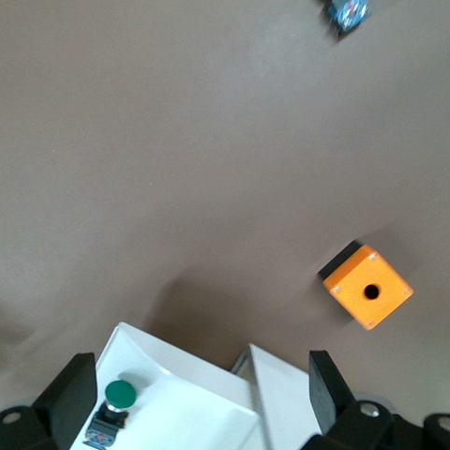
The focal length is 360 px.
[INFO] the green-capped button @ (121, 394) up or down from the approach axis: down
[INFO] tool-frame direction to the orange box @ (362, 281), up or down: down
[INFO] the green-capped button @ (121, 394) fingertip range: 31.2 centimeters
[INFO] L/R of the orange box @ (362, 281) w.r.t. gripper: right
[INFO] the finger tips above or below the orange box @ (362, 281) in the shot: below
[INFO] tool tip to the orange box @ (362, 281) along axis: 27.3 centimeters
